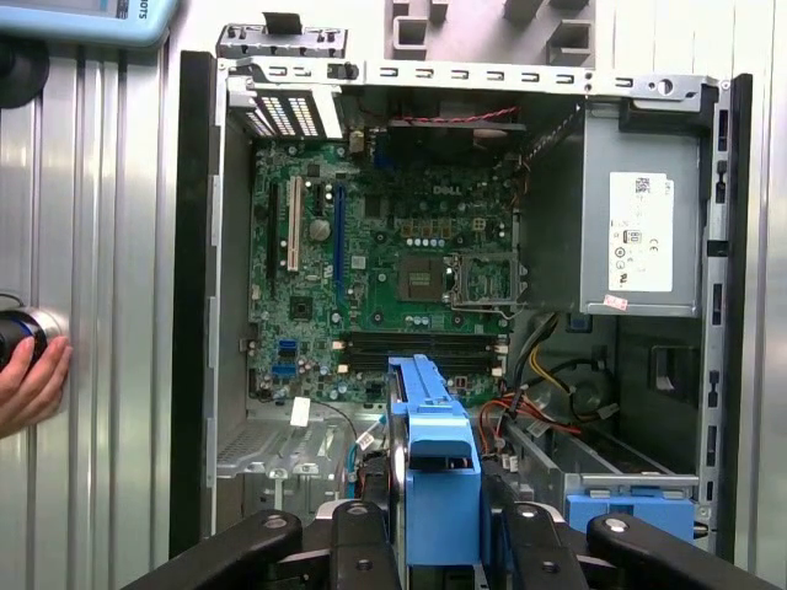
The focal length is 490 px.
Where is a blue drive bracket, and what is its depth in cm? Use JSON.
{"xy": [444, 464], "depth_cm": 14.0}
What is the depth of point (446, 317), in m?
0.455
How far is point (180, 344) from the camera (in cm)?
29.5
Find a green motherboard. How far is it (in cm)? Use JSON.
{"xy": [381, 258], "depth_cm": 45.3}
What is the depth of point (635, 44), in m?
0.476
